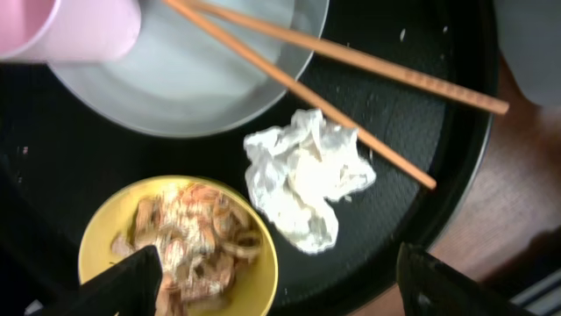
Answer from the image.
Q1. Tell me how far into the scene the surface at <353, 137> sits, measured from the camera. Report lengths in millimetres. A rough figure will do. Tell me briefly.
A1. The depth is 168mm.

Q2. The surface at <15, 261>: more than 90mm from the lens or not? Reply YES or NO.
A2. YES.

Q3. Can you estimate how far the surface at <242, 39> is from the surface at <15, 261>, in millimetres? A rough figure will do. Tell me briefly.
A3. 236mm

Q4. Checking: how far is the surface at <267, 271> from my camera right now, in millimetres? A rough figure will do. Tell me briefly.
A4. The surface at <267, 271> sits about 190mm away.

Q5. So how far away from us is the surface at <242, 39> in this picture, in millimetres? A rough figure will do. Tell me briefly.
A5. About 194mm.

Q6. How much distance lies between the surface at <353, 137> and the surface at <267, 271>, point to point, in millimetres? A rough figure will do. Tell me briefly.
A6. Best guess: 104mm.

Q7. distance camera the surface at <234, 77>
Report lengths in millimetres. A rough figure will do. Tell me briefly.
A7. Close to 198mm.

